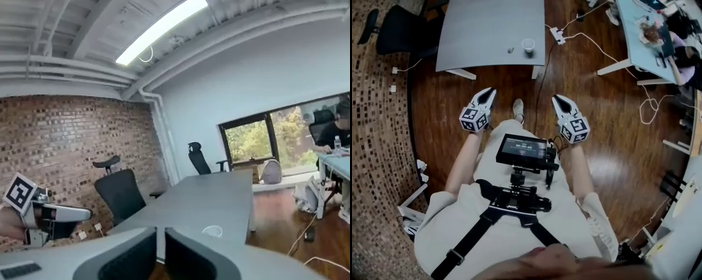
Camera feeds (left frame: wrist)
The point at (71, 175) further away than the table at (197, 197)?
Answer: yes
Give me the depth of the point at (217, 114).
Answer: ~8.2 ft
Work out how far the point at (71, 175) is from the point at (259, 118).
Answer: ~10.4 ft
Say which is nearer to the lens: the point at (173, 174) or the point at (259, 118).
Answer: the point at (259, 118)
